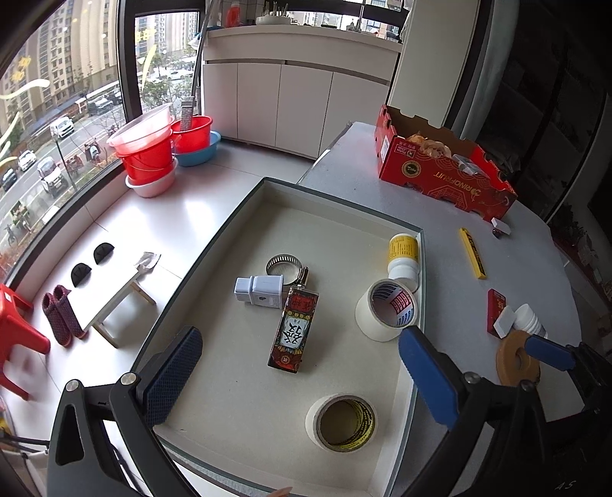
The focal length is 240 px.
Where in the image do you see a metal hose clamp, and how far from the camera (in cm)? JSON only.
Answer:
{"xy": [283, 263], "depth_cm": 22.9}

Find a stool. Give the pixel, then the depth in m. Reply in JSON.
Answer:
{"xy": [105, 290], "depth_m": 0.537}

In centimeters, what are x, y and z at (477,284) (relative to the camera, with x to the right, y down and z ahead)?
(25.0, 3.3, 26.2)

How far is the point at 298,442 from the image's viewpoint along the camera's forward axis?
0.461ft

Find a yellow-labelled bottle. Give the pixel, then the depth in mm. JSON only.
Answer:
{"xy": [401, 256], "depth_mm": 224}

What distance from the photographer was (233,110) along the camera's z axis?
1.224m

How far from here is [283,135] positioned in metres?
1.258

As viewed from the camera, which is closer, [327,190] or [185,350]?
[185,350]

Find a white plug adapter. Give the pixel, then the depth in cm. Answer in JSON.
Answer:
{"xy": [260, 292], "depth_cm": 18.4}

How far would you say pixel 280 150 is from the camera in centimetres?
143.3

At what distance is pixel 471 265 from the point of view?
0.283m

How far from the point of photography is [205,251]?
19.9 centimetres

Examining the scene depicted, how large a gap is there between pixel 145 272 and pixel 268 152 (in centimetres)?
104.8

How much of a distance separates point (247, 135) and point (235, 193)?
50.9 centimetres

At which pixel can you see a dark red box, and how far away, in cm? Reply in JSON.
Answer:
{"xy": [294, 330], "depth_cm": 17.3}

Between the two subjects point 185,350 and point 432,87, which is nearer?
point 185,350

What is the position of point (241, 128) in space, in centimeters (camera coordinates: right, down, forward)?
(-37.6, -85.5, 131.2)

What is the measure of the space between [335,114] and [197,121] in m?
0.870

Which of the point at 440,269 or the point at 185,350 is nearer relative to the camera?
the point at 185,350

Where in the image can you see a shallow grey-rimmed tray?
(340,197)

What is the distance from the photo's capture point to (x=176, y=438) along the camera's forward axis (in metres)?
0.120

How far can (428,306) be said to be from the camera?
0.769 ft

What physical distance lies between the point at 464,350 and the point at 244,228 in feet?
0.951
